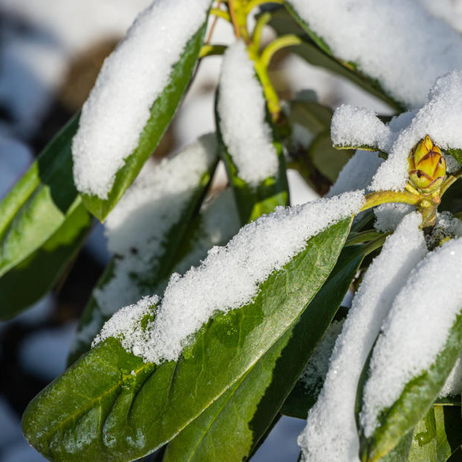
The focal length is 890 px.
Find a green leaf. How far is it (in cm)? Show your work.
Location: (181, 386)
Edge pixels: (40, 451), (350, 219)
Size in pixels = sqrt((350 - 40)^2 + (451 - 219)^2) = 387 px
Physical size ≈ 12.5 cm
Depth = focal length * physical size / size in pixels = 890 * 12.5 / 387 = 28.7 cm
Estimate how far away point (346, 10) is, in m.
0.379
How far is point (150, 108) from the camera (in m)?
0.356
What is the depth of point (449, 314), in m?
0.263
